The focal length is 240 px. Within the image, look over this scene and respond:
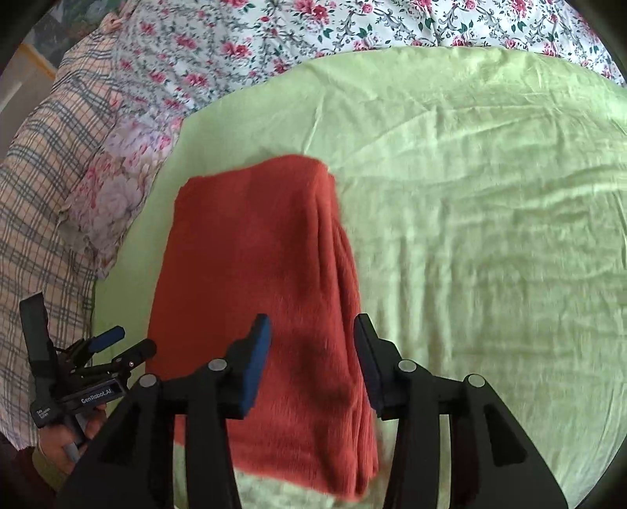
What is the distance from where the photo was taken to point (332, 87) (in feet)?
0.868

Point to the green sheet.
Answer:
(470, 234)

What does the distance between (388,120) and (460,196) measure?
0.373ft

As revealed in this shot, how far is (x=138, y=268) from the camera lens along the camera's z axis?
0.378m

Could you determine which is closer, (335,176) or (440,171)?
(440,171)

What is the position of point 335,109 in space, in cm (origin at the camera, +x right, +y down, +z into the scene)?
(2.9, -18.2, 25.5)

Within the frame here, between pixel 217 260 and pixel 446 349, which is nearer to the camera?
pixel 446 349

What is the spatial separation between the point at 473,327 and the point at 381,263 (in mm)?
92

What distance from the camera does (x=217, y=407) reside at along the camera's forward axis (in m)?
0.056

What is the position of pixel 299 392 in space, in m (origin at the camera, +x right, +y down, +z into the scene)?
(-0.008, 0.087, 0.140)

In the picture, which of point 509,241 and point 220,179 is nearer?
point 509,241

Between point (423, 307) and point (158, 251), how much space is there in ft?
1.313

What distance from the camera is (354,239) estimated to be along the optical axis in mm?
211

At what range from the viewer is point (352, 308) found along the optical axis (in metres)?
0.159

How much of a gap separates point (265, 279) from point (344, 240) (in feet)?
0.233

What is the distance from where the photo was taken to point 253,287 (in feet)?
0.627

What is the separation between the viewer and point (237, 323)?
18.4 centimetres

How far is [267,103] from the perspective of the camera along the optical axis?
320mm
